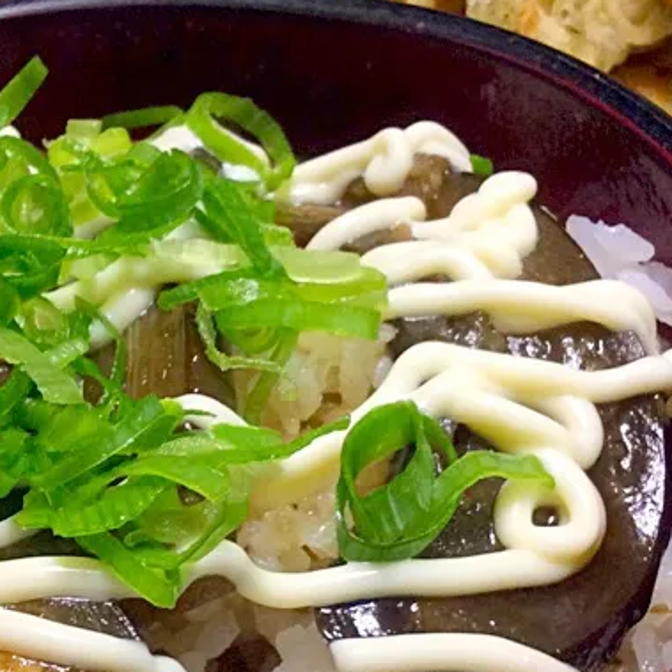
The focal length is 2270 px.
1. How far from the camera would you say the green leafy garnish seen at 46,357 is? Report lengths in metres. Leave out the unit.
0.276
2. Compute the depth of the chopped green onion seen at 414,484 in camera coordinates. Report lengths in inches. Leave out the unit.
10.4
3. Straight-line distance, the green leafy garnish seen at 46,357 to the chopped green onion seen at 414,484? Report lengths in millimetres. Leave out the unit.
48
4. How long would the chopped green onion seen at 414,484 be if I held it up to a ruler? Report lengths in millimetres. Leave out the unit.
23
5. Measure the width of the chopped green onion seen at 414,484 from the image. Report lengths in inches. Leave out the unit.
0.6
